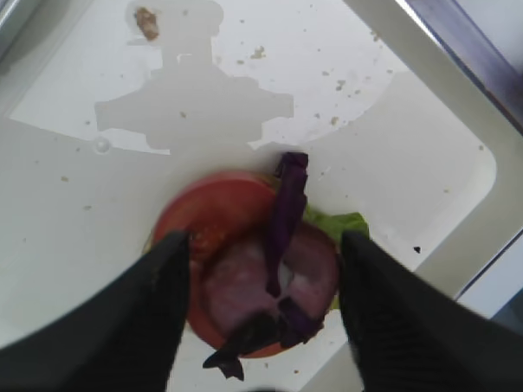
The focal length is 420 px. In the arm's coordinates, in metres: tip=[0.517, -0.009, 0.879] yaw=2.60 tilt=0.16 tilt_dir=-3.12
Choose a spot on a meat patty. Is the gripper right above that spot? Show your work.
Meat patty: at (245, 279)
Going straight down, the gripper lands at: (245, 197)
Error right in the picture ≈ -0.001 m
Error up in the picture ≈ -0.035 m
Picture right, in the arm's axes = (cos(yaw), sin(yaw)) = (cos(2.60), sin(2.60)) = (-0.857, 0.516)
Picture up, in the arm's axes = (-sin(yaw), cos(yaw)) = (-0.516, -0.857)
Move = error right × picture right + error up × picture up = -0.001 × (-0.857, 0.516) + (-0.035) × (-0.516, -0.857) = (0.019, 0.029) m
Goal = tip + move = (0.517, -0.009) + (0.019, 0.029) = (0.536, 0.020) m
Distance to move = √(0.019² + 0.029²) = 0.035 m
Lined up (within 0.02 m)? 0.035 ≥ 0.02, so no
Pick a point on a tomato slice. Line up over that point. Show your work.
Tomato slice: at (210, 215)
Going straight down, the gripper lands at: (245, 197)
Error right in the picture ≈ -0.014 m
Error up in the picture ≈ -0.007 m
Picture right, in the arm's axes = (cos(yaw), sin(yaw)) = (cos(2.60), sin(2.60)) = (-0.857, 0.516)
Picture up, in the arm's axes = (-sin(yaw), cos(yaw)) = (-0.516, -0.857)
Move = error right × picture right + error up × picture up = -0.014 × (-0.857, 0.516) + (-0.007) × (-0.516, -0.857) = (0.016, -0.001) m
Goal = tip + move = (0.517, -0.009) + (0.016, -0.001) = (0.533, -0.010) m
Distance to move = √(0.016² + (-0.001)²) = 0.016 m
Lined up already (within 0.02 m)? 0.016 < 0.02, so yes
